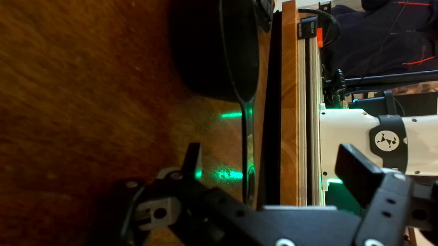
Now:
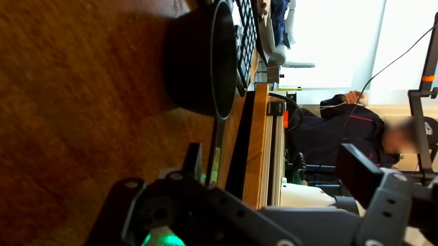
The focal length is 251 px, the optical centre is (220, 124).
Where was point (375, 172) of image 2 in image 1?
on the gripper
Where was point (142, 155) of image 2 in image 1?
[177, 162]
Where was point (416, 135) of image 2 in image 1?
out of view
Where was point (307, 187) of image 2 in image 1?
[348, 110]
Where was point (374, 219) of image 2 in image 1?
on the gripper
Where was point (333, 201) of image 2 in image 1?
[377, 122]
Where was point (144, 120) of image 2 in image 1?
[170, 129]
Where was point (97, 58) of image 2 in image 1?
[106, 105]
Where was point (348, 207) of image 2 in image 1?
[394, 128]
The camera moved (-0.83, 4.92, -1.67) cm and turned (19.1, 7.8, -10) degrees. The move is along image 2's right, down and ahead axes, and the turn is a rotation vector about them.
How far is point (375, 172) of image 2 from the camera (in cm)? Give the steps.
Match in image 1: it moves with the camera, so can't triangulate
Depth: about 12.5 cm
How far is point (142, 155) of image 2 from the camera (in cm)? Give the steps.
Match in image 1: (177, 162)
Lens distortion: small
With the camera's turn undone = (177, 162) rotated by (-19.1, -7.8, 10) degrees = (118, 246)
Disparity in y = 246 - 155 = 91 px
Pixels from centre = 246 - 124 = 122 px
Depth = (focal length * move down - pixels from centre * move ahead) / disparity = (251 * 4.92 - 122 * (-1.67)) / 91 = (1234.92 - (-203.74)) / 91 = 1438.66 / 91 = 15.8 cm
